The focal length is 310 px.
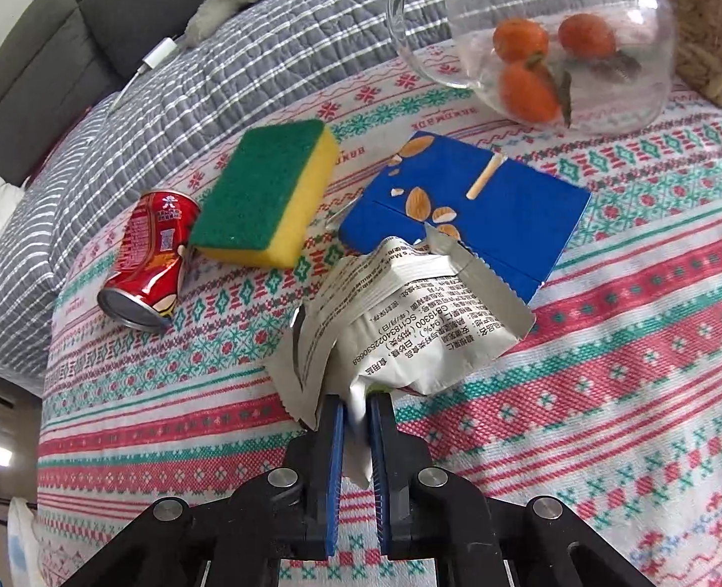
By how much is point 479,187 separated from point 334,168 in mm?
93

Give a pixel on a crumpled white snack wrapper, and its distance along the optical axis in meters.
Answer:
(406, 314), 0.113 meters

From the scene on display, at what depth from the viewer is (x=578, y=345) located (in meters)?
0.109

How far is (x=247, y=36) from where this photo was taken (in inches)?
9.57

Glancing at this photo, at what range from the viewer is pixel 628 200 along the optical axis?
0.400 ft

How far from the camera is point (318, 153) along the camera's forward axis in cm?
17.9

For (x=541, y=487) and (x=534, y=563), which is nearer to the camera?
(x=534, y=563)

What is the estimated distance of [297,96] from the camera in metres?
0.248

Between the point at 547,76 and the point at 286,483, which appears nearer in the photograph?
the point at 286,483

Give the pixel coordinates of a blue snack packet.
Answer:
(496, 214)

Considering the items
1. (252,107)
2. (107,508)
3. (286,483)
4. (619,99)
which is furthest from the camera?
(252,107)

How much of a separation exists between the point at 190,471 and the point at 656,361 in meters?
0.212

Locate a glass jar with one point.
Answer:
[556, 44]

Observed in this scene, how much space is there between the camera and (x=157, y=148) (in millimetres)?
269

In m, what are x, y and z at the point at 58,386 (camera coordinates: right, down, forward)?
(-0.278, 0.083, 0.229)

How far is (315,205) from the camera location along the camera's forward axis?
184mm

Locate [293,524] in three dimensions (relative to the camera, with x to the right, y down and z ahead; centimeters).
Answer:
(-1.5, 5.0, 6.4)

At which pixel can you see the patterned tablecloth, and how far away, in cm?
(606, 419), 9.4 cm

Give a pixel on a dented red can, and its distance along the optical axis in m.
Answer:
[149, 261], 0.185 m

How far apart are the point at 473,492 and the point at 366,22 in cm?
29.8

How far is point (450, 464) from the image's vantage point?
0.361 ft

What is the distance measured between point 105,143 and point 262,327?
32.3cm
